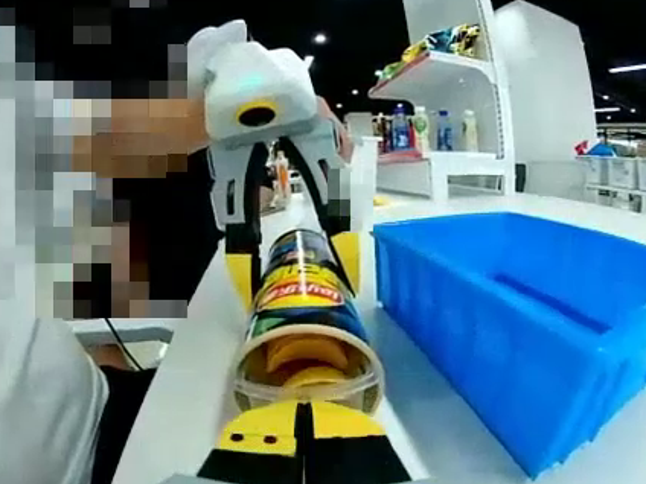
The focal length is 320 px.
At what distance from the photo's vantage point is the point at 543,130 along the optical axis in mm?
2192

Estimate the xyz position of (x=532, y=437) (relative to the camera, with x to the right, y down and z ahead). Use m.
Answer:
(0.087, 0.080, 0.093)

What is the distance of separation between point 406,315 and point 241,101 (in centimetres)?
18.5

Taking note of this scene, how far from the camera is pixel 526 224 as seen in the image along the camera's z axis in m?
0.276

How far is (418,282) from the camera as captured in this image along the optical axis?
199 mm

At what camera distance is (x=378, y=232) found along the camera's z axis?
0.257m

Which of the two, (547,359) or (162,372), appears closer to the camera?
(547,359)

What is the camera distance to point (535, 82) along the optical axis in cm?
210.6

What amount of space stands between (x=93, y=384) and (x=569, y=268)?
439mm

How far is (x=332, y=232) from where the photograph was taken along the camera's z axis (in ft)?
0.760

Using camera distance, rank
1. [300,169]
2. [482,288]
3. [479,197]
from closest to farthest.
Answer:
[482,288] < [300,169] < [479,197]

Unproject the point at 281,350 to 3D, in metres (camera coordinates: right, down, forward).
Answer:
(-0.018, 0.047, 0.133)

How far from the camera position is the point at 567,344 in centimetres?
7.8

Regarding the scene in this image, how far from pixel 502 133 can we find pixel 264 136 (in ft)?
3.779

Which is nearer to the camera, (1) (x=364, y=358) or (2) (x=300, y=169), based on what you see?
(1) (x=364, y=358)

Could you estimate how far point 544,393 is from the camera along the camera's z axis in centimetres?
8.9

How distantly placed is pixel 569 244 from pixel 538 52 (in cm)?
305.4

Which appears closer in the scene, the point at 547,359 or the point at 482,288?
the point at 547,359

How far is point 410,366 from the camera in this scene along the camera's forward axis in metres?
0.196

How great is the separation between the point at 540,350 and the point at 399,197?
1.174m

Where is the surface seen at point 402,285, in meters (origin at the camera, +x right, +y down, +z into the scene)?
(0.058, 0.031, 0.229)

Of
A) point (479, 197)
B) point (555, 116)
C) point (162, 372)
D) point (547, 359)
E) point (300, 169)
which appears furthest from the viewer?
point (555, 116)

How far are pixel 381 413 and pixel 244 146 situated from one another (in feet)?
0.674
